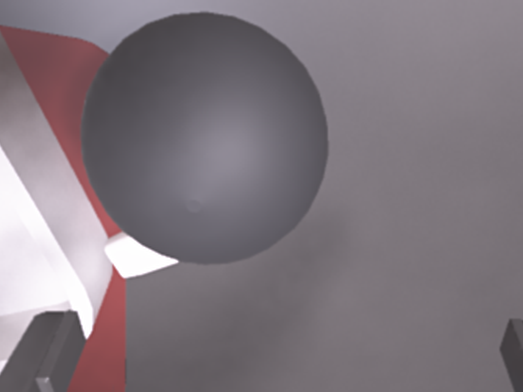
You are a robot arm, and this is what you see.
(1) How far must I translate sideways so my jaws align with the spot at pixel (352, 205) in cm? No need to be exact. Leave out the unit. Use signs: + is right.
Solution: +2
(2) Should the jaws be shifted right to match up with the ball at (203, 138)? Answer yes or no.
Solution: no
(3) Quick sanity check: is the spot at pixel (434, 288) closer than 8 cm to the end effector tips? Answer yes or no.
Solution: no
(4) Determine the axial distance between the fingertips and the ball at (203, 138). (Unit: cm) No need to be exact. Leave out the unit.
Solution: 3
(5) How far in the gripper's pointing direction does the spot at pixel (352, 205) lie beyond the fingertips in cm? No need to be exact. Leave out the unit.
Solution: 8
